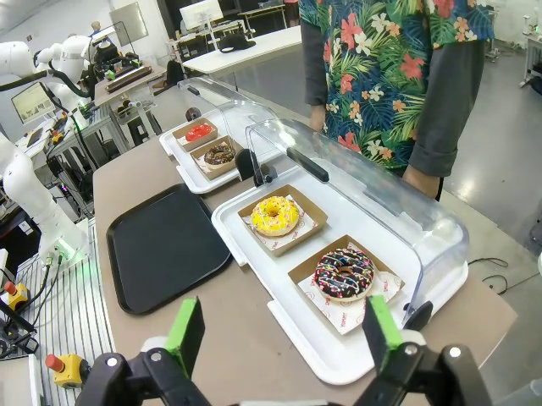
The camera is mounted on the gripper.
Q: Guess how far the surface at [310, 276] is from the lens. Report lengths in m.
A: 0.473
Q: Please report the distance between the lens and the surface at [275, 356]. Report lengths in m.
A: 0.427
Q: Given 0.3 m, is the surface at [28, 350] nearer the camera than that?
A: No
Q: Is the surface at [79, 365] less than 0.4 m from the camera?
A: No
